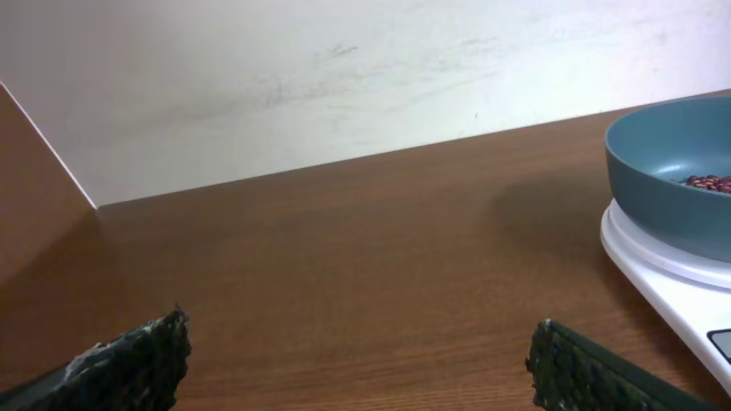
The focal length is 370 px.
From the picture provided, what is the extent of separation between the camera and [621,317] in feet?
0.890

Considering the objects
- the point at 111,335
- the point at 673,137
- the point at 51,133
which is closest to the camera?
the point at 673,137

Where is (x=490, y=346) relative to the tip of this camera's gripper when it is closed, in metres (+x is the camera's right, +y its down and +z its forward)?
(0.093, 0.071, 0.179)

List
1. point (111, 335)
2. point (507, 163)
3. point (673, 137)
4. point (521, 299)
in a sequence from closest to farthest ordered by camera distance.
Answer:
point (521, 299), point (673, 137), point (111, 335), point (507, 163)

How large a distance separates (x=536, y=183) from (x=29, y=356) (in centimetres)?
57.9

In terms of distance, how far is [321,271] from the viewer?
39.1cm

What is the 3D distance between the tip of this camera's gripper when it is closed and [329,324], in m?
0.242

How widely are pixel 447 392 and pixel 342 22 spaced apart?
48.1 cm

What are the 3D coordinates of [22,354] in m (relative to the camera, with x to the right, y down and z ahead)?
(-0.348, 0.150, 0.372)

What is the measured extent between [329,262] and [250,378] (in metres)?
0.141

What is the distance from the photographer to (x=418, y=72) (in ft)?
1.822

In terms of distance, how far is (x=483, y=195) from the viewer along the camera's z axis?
44.9cm

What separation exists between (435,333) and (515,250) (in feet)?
0.405

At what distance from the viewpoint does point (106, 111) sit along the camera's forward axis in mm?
595

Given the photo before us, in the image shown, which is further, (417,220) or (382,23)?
(382,23)

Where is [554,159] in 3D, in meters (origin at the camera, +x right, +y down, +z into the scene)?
(0.250, -0.062, 0.489)

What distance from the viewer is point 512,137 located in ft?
1.885

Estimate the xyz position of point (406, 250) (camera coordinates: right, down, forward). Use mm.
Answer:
(42, 47, 391)

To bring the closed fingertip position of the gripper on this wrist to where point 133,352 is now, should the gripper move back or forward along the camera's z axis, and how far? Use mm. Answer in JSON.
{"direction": "back", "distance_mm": 22}

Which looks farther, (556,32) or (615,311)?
(556,32)

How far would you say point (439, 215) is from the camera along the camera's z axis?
1.426 feet

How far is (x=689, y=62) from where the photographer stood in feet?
1.767

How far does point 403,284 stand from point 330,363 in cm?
9.9

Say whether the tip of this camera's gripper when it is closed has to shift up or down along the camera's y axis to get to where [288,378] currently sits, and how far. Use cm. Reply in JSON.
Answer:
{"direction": "down", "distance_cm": 10.0}

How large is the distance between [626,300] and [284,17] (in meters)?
0.520

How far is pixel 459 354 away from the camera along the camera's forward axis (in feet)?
0.899

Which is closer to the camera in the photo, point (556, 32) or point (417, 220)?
point (417, 220)
